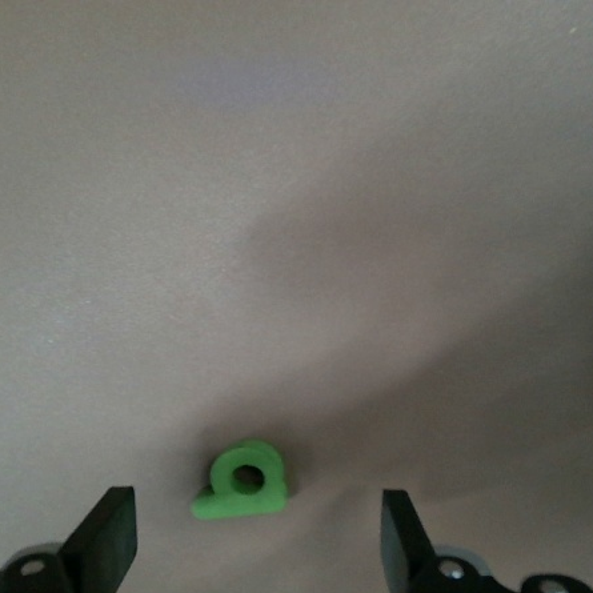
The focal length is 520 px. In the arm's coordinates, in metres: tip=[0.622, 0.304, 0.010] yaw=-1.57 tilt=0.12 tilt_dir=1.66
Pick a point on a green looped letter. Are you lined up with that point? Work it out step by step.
Green looped letter: pixel (243, 484)
Where the gripper would land: (266, 498)
Offset right in the picture ≈ -0.009 m
Offset up in the picture ≈ 0.002 m
Picture right, in the arm's axes = (cos(yaw), sin(yaw)) = (cos(-1.57), sin(-1.57)) = (0.001, -1.000)
Picture up, in the arm's axes = (-sin(yaw), cos(yaw)) = (1.000, 0.001)
Move = offset right × picture right + offset up × picture up = -0.009 × (0.001, -1.000) + 0.002 × (1.000, 0.001) = (0.002, 0.009) m
Target = tip + move = (0.622, 0.304) + (0.002, 0.009) = (0.624, 0.313) m
Length of the move = √(0.002² + 0.009²) = 0.009 m
Lined up (within 0.02 m)? 0.009 < 0.02, so yes
